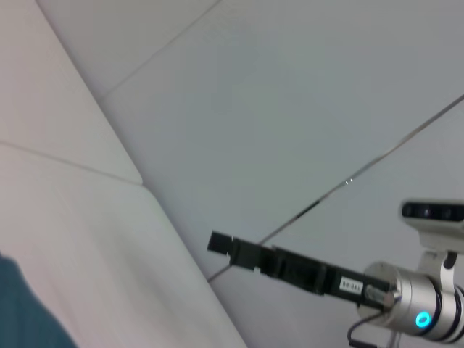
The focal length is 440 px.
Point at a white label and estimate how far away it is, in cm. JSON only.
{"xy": [350, 286], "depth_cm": 38.2}
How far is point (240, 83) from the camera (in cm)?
72.9
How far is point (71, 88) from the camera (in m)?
0.722
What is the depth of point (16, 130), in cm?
47.6
